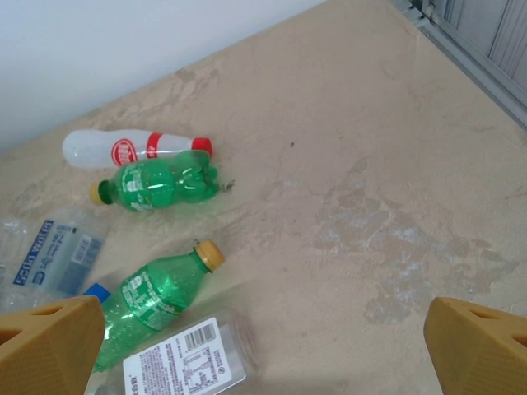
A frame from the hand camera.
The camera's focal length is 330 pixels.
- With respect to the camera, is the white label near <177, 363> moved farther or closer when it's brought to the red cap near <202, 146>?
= farther
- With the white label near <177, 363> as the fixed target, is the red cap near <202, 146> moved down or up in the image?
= down
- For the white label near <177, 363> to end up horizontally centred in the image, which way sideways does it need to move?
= right
